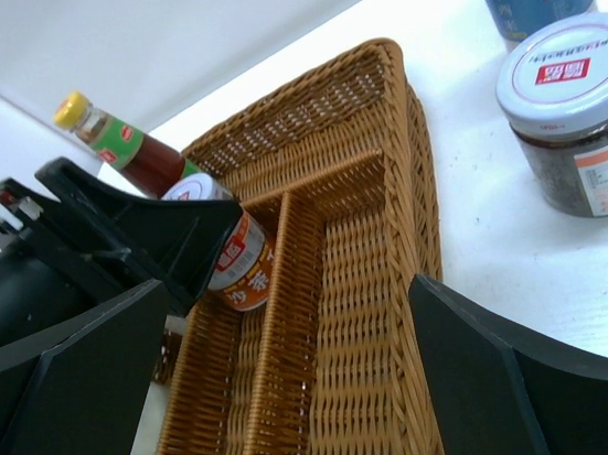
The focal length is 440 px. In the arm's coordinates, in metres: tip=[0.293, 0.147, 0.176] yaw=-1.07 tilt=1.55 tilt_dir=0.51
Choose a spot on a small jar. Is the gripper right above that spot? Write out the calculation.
Small jar: at (573, 86)
Spot straight below the gripper: (464, 395)
Error right in the picture: about 0.111 m
Error up in the picture: about 0.088 m
Picture right, in the arm's axes = (cos(yaw), sin(yaw)) = (cos(-1.07), sin(-1.07)) = (0.480, -0.877)
Picture up, in the arm's axes = (-sin(yaw), cos(yaw)) = (0.877, 0.480)
Move = error right * picture right + error up * picture up = 0.111 * (0.480, -0.877) + 0.088 * (0.877, 0.480) = (0.130, -0.055) m
New position = tip + move = (0.293, 0.147) + (0.130, -0.055) = (0.423, 0.092) m
Length of the move = sqrt(0.130^2 + (-0.055)^2) = 0.141 m
Lined up (within 0.02 m)? 0.141 >= 0.02, so no
